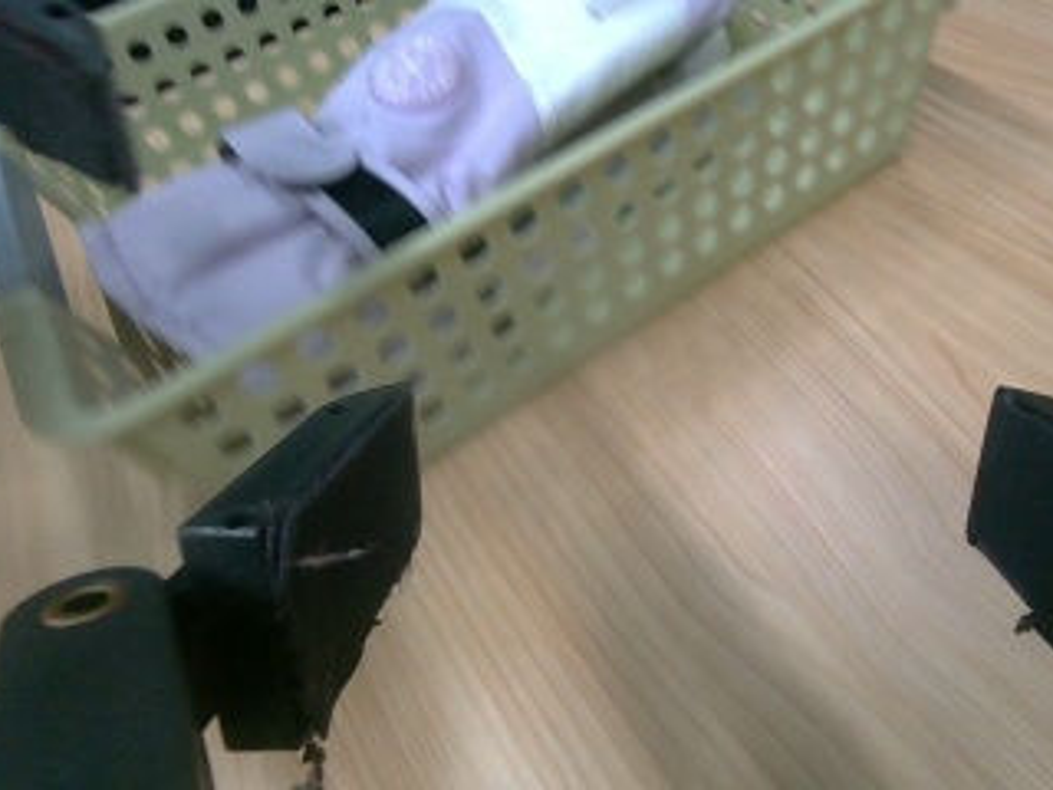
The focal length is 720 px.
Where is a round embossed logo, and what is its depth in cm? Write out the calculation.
Position in the image: (419, 70)
Opposite edges: (373, 70), (462, 70)
Size in the image = 462 - 373 = 89 px
Real size ~ 2.6 cm
Distance = focal length * real size / size in the image = 720 * 2.6 / 89 = 21.0 cm
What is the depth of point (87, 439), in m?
0.147
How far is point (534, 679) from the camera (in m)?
0.187
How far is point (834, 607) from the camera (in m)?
0.186
